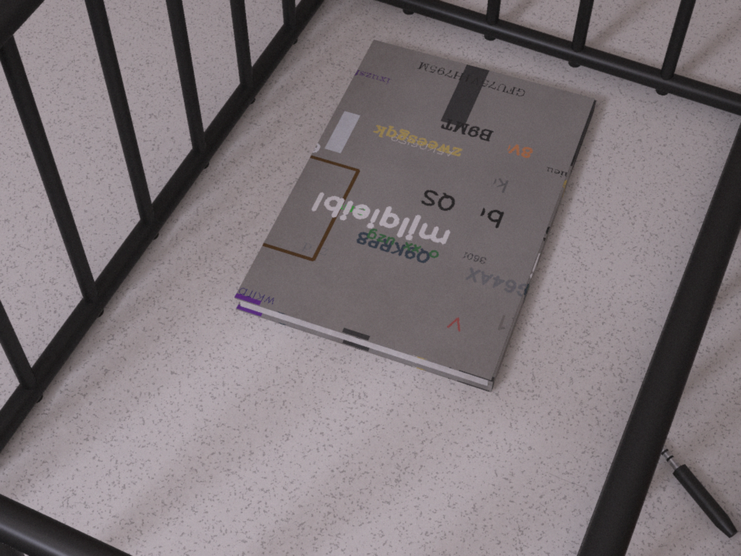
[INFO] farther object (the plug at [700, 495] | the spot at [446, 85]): The spot at [446, 85]
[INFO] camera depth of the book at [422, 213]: 570 mm
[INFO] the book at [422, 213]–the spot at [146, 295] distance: 138 mm
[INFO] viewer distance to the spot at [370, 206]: 572 mm
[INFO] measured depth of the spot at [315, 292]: 543 mm
